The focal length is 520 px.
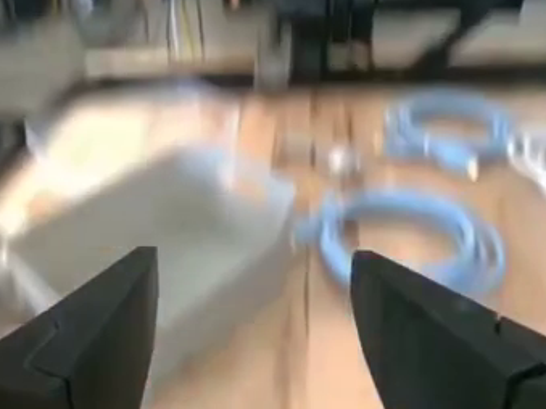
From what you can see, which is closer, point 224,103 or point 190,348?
point 190,348

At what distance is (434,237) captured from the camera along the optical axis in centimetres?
49.1

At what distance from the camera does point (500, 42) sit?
0.83 metres

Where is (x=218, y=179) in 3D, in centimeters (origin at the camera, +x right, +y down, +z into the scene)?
(-5.1, -2.3, 47.3)

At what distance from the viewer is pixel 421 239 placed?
0.49 m

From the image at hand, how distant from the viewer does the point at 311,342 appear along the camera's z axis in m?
0.34

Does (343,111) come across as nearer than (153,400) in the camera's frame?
No

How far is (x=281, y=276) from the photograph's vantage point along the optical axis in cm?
39.5

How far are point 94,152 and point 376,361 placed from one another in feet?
1.73

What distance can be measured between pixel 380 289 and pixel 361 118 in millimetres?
589

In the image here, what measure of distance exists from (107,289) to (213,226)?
1.130ft

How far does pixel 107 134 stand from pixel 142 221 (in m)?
0.21

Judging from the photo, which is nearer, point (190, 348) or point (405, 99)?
point (190, 348)

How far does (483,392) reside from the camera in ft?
0.22

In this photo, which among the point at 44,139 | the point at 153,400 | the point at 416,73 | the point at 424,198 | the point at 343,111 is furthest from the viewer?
the point at 416,73

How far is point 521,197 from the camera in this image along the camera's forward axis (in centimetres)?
53.8

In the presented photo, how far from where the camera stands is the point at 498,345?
7.1cm

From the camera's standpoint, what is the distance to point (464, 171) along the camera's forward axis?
1.878 ft

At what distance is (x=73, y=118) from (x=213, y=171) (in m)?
0.27

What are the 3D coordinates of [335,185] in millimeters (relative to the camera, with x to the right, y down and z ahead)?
(63, -20, 555)

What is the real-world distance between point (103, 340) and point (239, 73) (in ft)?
2.40

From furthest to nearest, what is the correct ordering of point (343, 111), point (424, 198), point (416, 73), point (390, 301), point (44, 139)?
point (416, 73), point (343, 111), point (44, 139), point (424, 198), point (390, 301)

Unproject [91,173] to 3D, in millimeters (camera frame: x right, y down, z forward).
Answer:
(-194, -33, 535)
